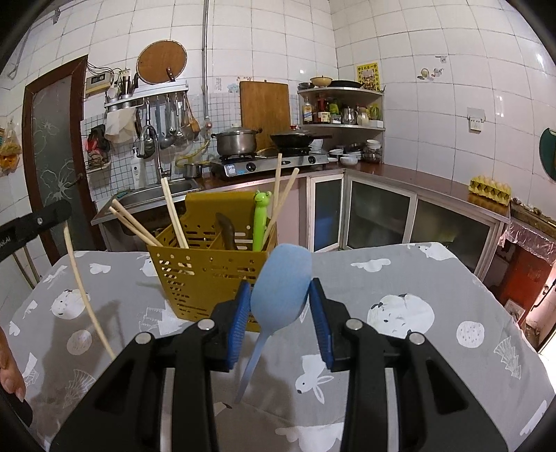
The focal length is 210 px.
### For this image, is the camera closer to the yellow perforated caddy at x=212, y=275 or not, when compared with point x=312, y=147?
yes

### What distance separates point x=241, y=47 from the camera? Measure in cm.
121.9 cm

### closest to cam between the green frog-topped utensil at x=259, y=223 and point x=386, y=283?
the green frog-topped utensil at x=259, y=223

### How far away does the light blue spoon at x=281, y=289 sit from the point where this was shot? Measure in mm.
112 mm

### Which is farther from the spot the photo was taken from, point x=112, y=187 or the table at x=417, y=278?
point x=112, y=187

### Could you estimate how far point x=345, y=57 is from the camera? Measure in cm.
156.0 cm

